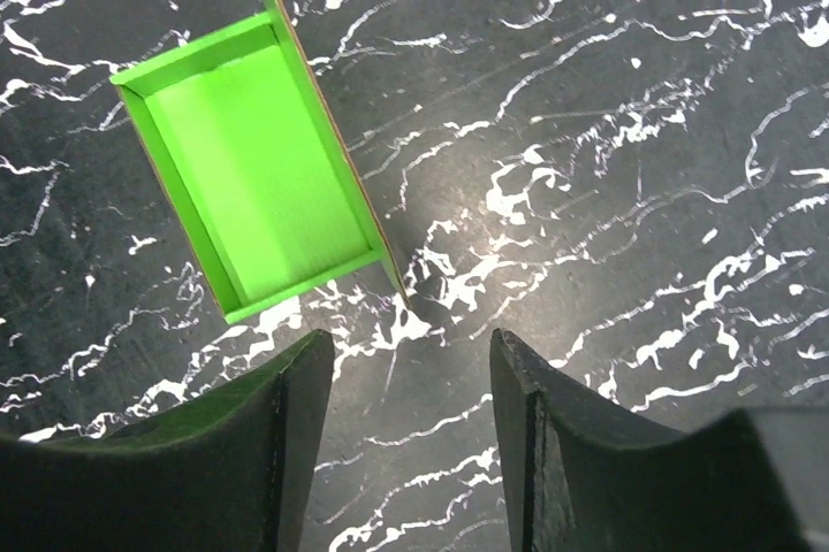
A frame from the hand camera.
[request] Give me the range from the camera to the box at pixel (225, 104). Report lengths in mm.
[reply] 257 millimetres, roughly.
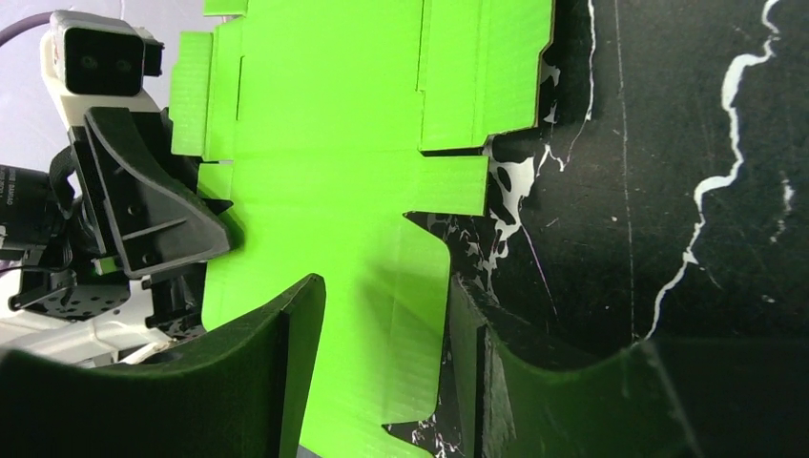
[request] Give me the range from the camera to the bright green thin-card paper box at pixel (324, 88). Report lengths in mm.
[reply] 175 millimetres, roughly.
